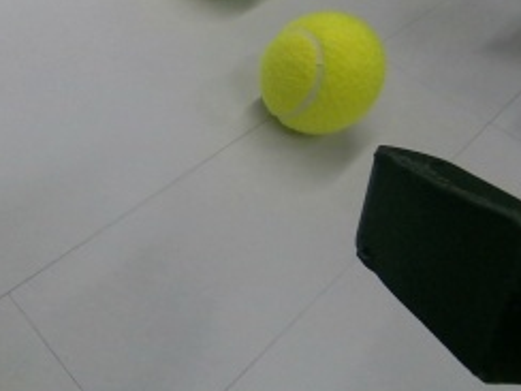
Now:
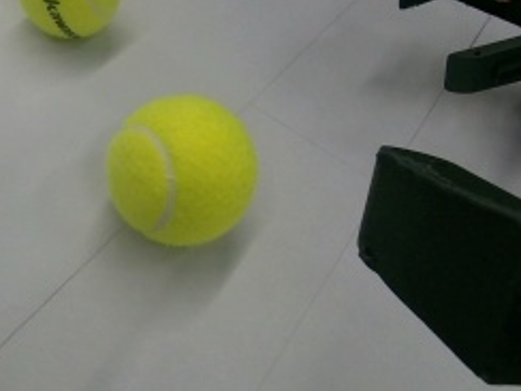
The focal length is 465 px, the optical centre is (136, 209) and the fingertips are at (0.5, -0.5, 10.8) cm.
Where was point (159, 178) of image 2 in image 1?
[310, 63]
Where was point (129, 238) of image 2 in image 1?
[267, 130]
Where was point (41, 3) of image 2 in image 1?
out of view
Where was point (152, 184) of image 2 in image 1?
[304, 68]
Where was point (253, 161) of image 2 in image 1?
[383, 63]
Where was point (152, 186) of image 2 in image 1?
[303, 70]
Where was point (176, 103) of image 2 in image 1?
[326, 13]
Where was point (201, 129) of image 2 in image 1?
[347, 29]
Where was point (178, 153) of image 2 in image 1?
[328, 44]
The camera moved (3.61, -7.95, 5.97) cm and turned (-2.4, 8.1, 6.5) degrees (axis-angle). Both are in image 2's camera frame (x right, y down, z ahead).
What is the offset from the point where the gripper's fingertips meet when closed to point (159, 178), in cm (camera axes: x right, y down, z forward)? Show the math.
Same point in image 1: (310, 63)
Lens distortion: small
With the camera's turn undone = (310, 63) rotated by (2.4, -8.1, -6.5) degrees = (222, 33)
Shift in y = 33 - 178 = -145 px
Pixels from centre = 33 - 209 = -176 px
Depth = (focal length * move down - pixels from centre * move ahead) / shift = (465 * (-7.95) - (-176) * 5.97) / (-145) = (-3696.75 - (-1050.72)) / (-145) = -2646.03 / (-145) = 18.2 cm
Right of the camera = (x - centre x) * depth / focal length = (159 - 136) * 18.2 / 465 = 0.9 cm
Down from the camera = (y - centre y) * depth / focal length = (178 - 209) * 18.2 / 465 = -1.2 cm
Offset = (right, down, depth) - fingertips = (0.9, -1.2, 18.2) - (0.5, -0.5, 10.8) = (0.4, -0.7, 7.4) cm
If I closed now, would that point be between the fingertips? no
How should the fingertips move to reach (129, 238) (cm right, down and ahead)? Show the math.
Same point in image 1: (267, 130)
Lens distortion: small
With the camera's turn undone = (267, 130) rotated by (2.4, -8.1, -6.5) degrees = (189, 102)
Shift in y = 102 - 238 = -136 px
Pixels from centre = 102 - 209 = -107 px
Depth = (focal length * move down - pixels from centre * move ahead) / shift = (465 * (-7.95) - (-107) * 5.97) / (-136) = (-3696.75 - (-638.79)) / (-136) = -3057.96 / (-136) = 22.5 cm
Right of the camera = (x - centre x) * depth / focal length = (129 - 136) * 22.5 / 465 = -0.3 cm
Down from the camera = (y - centre y) * depth / focal length = (238 - 209) * 22.5 / 465 = 1.4 cm
Offset = (right, down, depth) - fingertips = (-0.3, 1.4, 22.5) - (0.5, -0.5, 10.8) = (-0.8, 1.9, 11.7) cm
If I closed now, would that point be between the fingertips? no
